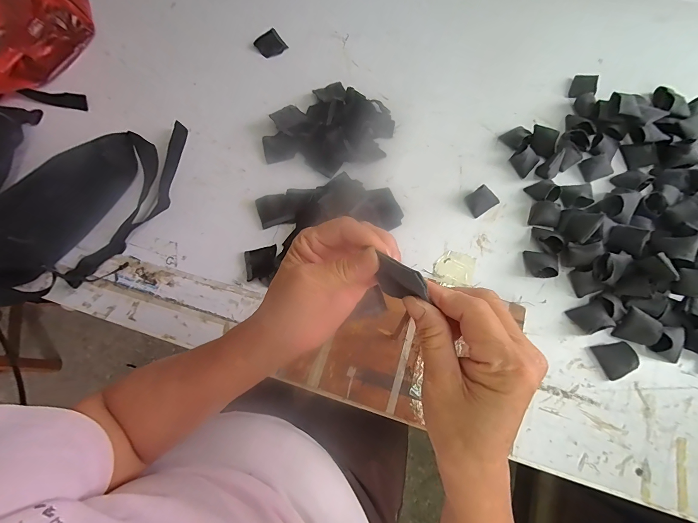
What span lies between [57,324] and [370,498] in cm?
155.3

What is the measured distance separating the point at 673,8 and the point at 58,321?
211.7 cm

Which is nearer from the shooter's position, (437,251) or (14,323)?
(437,251)

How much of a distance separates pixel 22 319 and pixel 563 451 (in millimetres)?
1797

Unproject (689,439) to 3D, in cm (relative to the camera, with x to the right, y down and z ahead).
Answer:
(40.2, 21.0, 36.6)

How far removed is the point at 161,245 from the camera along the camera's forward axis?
1.557ft

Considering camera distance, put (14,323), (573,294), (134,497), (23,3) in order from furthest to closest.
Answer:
(14,323)
(23,3)
(573,294)
(134,497)

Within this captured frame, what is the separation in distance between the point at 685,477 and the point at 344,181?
1.818 feet

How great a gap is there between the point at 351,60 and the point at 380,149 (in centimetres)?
21.5

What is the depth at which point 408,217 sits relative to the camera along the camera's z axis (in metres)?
0.467

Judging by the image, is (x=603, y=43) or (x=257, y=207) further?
(x=603, y=43)

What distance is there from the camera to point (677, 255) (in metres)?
0.381

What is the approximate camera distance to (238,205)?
0.484m

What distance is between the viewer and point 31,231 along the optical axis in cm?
42.0

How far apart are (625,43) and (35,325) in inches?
80.62

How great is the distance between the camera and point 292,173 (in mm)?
496

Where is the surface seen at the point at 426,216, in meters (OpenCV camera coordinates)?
(0.118, -0.068, 0.468)

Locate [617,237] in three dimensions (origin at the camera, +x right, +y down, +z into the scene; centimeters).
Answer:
(35.6, -3.2, 41.1)

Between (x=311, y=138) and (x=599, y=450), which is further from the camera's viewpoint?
(x=311, y=138)

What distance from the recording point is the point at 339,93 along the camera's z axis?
1.736 feet

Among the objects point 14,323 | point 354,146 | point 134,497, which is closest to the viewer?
point 134,497

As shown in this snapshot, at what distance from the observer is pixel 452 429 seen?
16.7cm

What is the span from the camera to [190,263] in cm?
46.6
